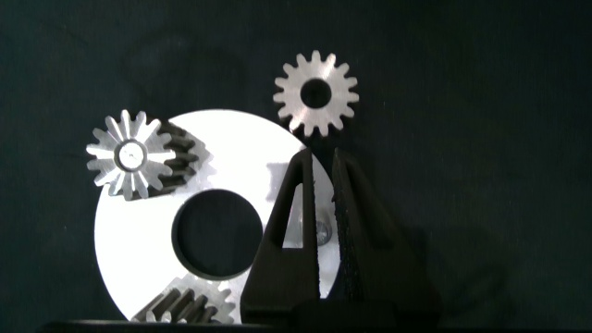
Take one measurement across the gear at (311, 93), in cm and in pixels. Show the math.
Physical size ≈ 3.7 cm
Opposite edges: (274, 95), (351, 91)
Size in the image = √((351 − 274)² + (95 − 91)²) = 77 px
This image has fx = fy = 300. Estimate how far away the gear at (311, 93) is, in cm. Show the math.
Distance from the camera = focal length × physical size ÷ size in the image = 300 × 3.7 ÷ 77 = 14.4 cm
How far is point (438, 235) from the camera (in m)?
0.171
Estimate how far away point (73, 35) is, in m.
0.173
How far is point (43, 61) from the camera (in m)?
0.173
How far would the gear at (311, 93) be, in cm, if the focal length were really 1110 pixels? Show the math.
Distance from the camera = focal length × physical size ÷ size in the image = 1110 × 3.7 ÷ 77 = 53.3 cm
